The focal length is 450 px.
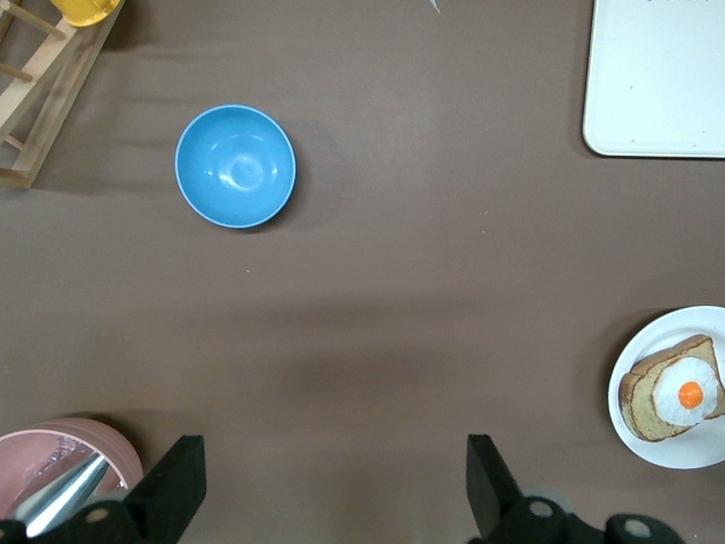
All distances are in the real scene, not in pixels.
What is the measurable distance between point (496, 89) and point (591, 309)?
30.4 centimetres

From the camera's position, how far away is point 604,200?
1.811ft

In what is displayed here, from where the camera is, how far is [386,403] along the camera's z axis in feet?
1.920

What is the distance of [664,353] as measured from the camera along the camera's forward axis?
55.4 cm

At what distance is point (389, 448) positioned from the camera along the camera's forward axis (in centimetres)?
59.4

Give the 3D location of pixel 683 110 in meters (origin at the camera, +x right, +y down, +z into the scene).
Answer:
(0.393, -0.198, 0.538)

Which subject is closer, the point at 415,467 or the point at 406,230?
the point at 406,230

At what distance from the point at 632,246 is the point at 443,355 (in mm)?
278

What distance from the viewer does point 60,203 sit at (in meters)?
0.547

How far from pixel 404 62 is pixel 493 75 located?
107mm

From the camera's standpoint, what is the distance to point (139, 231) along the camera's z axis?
0.552 metres

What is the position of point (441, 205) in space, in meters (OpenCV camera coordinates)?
(0.098, -0.082, 0.551)

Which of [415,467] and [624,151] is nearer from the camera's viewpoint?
[624,151]

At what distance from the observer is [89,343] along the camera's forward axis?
571 millimetres

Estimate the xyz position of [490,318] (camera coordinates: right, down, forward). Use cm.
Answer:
(16.6, 6.1, 57.1)

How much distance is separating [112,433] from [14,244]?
0.266 m

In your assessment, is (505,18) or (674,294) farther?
(674,294)

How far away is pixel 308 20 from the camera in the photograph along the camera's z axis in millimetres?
520

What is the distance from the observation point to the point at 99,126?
1.754ft

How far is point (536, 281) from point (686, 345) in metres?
0.206

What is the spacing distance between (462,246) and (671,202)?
0.889 feet
